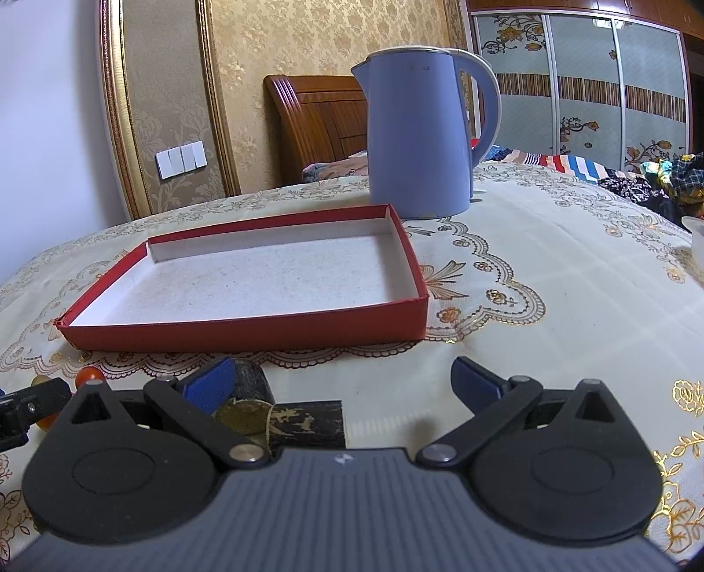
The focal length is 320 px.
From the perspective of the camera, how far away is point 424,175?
1.289 ft

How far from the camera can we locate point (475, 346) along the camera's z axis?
0.195 m

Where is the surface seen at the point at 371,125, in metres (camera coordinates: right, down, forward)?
(0.039, -0.208, 0.411)

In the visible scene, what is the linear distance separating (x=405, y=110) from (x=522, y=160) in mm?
1844

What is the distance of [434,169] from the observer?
1.278ft

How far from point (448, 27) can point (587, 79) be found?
4.859 ft

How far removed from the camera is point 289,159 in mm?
1221

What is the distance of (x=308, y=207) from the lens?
511 mm

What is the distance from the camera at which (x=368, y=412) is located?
16.4 centimetres

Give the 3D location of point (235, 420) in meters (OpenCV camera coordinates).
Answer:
(-0.052, 0.070, 0.144)

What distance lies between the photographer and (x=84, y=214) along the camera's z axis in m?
0.784

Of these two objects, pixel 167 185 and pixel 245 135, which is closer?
pixel 167 185

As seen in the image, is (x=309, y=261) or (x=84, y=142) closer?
(x=309, y=261)

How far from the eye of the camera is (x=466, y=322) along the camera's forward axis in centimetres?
21.5

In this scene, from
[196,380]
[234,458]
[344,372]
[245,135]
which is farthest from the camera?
[245,135]

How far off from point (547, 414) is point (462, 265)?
0.724 ft

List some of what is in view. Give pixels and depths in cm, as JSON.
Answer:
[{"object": "lilac-blue electric kettle", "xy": [418, 136], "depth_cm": 37.4}, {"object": "tray", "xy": [247, 335], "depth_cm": 20.5}, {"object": "dark fruit", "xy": [250, 379], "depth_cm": 15.7}]

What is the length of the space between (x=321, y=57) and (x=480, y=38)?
254.6cm
